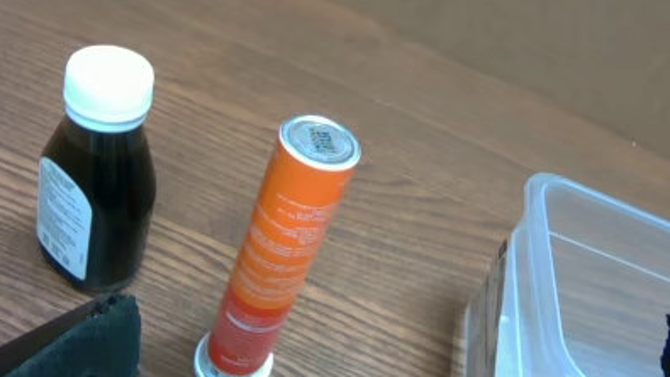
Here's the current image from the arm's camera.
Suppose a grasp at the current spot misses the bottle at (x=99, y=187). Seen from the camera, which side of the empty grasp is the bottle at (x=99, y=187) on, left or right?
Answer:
Left.
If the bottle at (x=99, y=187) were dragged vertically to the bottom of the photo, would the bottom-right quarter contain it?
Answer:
No.
